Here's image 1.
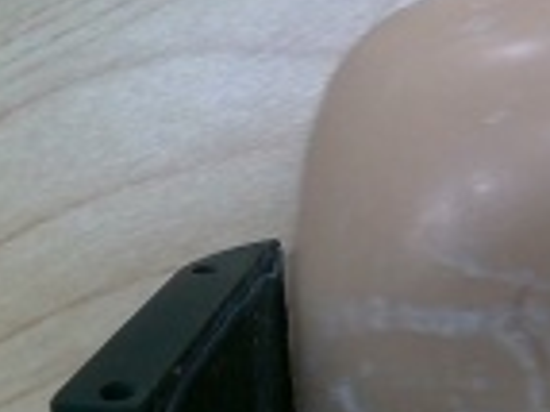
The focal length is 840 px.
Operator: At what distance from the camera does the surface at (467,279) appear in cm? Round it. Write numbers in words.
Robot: Seven centimetres
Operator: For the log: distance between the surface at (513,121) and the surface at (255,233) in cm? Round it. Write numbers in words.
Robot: Five centimetres
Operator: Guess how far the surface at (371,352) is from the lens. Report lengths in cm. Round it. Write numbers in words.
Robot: Seven centimetres
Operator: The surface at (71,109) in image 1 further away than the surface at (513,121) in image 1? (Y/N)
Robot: Y
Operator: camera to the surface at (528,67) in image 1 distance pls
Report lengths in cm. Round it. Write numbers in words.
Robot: Seven centimetres
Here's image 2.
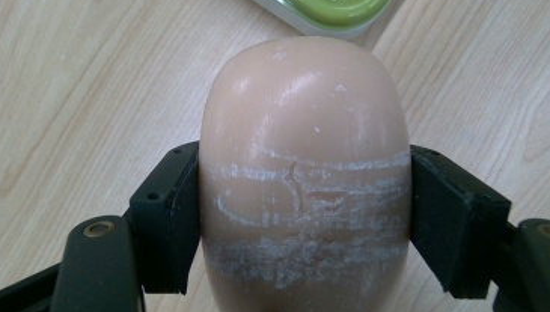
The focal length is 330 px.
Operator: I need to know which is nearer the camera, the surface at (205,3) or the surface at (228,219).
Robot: The surface at (228,219)
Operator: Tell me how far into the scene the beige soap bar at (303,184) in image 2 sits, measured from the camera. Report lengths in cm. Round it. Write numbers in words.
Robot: Seven centimetres
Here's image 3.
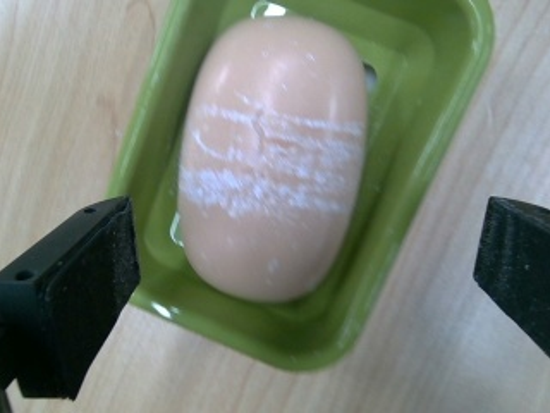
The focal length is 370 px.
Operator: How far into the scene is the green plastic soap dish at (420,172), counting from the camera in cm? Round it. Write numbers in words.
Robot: Eleven centimetres
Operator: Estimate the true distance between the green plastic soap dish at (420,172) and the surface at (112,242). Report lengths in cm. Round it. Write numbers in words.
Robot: Nine centimetres
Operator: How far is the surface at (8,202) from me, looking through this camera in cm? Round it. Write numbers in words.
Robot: Sixteen centimetres
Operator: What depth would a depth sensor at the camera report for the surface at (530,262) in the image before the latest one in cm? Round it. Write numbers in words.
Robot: Six centimetres
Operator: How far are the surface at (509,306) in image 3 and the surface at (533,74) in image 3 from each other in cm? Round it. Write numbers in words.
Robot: Nine centimetres
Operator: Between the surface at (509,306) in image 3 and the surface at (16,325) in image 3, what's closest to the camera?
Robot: The surface at (16,325) in image 3
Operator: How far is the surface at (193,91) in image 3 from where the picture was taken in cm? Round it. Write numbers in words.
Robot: Twelve centimetres
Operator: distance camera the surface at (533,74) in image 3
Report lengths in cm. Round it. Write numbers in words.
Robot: Thirteen centimetres
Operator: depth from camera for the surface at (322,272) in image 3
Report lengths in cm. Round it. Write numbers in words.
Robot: Twelve centimetres
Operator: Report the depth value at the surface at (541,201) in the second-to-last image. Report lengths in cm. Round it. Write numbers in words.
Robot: Sixteen centimetres
